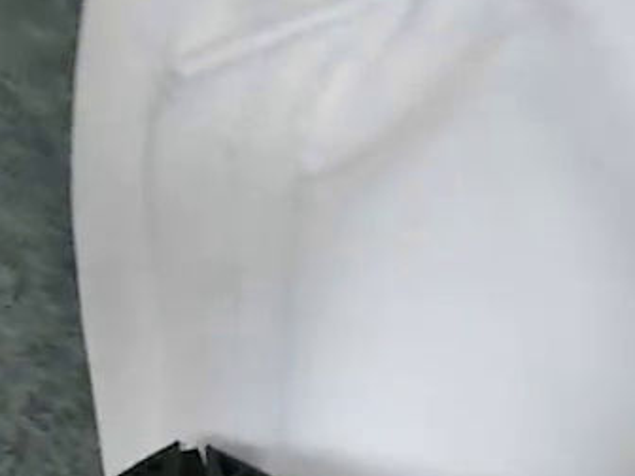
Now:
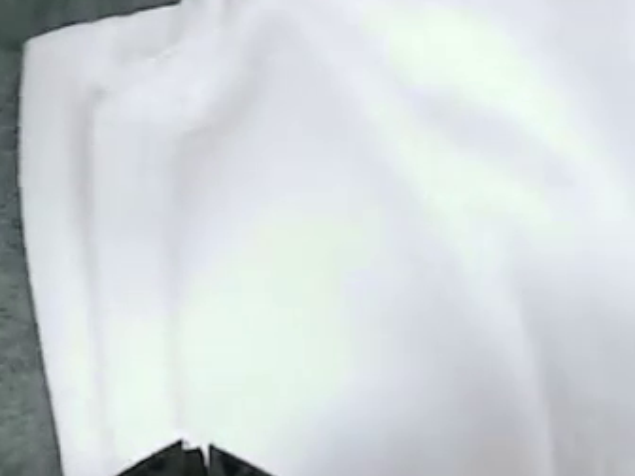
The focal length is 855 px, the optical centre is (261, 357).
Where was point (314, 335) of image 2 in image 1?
[495, 458]
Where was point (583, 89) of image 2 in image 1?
out of view
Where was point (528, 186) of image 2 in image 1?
out of view
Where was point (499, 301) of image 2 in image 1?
out of view
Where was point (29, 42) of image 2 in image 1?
out of view
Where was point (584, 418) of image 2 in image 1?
out of view
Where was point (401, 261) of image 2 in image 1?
out of view
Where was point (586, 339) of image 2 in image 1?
out of view
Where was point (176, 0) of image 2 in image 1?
out of view
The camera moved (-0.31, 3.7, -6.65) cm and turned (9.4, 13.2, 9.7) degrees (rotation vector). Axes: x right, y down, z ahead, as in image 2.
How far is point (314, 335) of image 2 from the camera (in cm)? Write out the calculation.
Same point in image 1: (495, 458)
Lens distortion: small
Without the rotation = (495, 458) rotated by (-9.4, -13.2, -9.7) degrees = (322, 573)
Shift in y = 573 − 335 = 238 px
Pixels from centre = 573 − 357 = 216 px
Depth = (focal length × move down − pixels from centre × move ahead) ÷ shift = (855 × 3.7 − 216 × (-6.65)) ÷ 238 = (3163.5 − (-1436.4)) ÷ 238 = 4599.9 ÷ 238 = 19.3 cm
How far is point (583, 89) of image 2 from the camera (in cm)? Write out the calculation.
Same point in image 1: out of view, so can't triangulate
Estimated depth ≈ 17.7 cm
